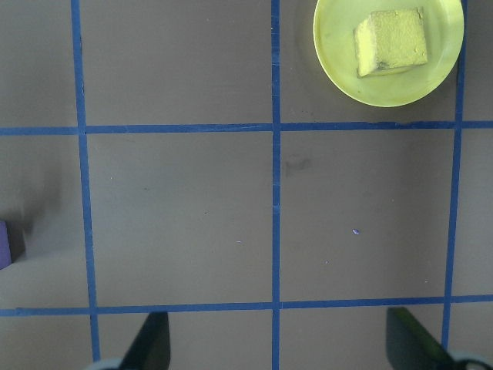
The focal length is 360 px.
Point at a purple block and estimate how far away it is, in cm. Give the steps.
Pixel: (5, 260)
Endpoints: (5, 223), (5, 267)
Size in the image = 267 - 223 = 44 px
True size: about 5.4 cm
Distance from the camera = focal length * true size / size in the image = 360 * 5.4 / 44 = 44.2 cm
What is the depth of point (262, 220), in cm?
46.6
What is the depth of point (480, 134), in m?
0.46
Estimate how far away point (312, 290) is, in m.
0.48
